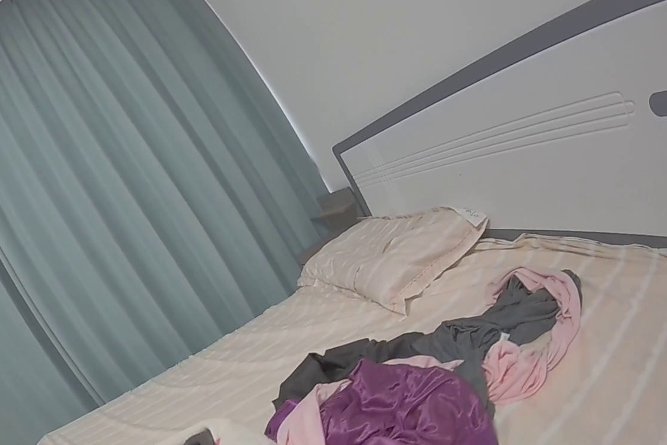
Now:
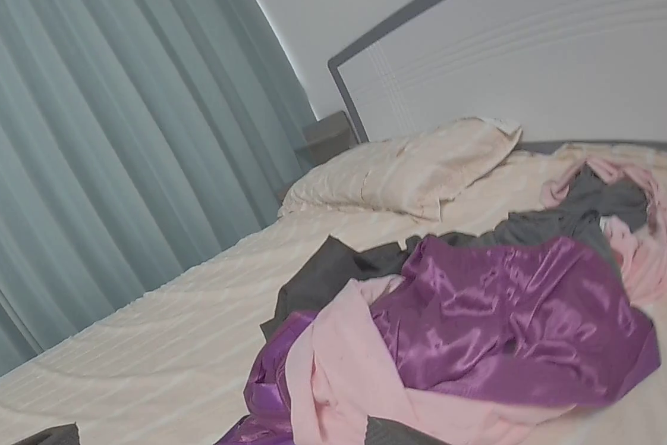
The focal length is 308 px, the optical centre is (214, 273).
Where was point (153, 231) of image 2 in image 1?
[193, 299]
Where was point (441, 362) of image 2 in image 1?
[347, 437]
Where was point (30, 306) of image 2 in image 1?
[90, 362]
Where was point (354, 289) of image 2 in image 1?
[315, 392]
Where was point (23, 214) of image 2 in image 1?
[83, 287]
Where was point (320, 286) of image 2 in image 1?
[302, 384]
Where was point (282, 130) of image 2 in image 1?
[299, 202]
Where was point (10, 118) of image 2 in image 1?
[66, 207]
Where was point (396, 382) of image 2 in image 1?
out of view
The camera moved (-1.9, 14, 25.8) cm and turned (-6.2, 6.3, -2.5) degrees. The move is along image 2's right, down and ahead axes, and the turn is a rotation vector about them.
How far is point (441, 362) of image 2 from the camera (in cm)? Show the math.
Match in image 1: (347, 437)
Lens distortion: too large to triangulate
Estimated depth: about 17.9 cm
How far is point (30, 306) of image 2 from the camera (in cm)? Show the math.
Match in image 1: (90, 362)
Lens distortion: too large to triangulate
Estimated depth: about 132.4 cm
